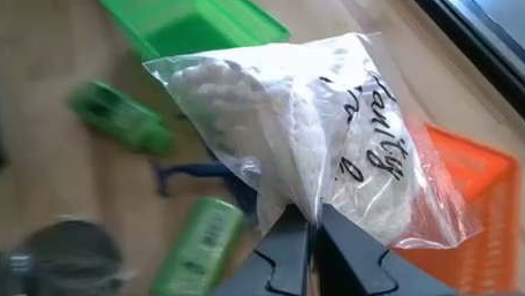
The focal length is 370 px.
### Would the test x < width / 2 evaluate to true for the green bottle at pixel (105, 107)?
yes

### Laying a cloth over one half of the frame, right or left, which half leaves the green bottle at pixel (105, 107) covered?
left

### If the arm reached for the image centre instead of the orange bin at pixel (473, 267), which way would it be off from the orange bin at pixel (473, 267), left or right?
left

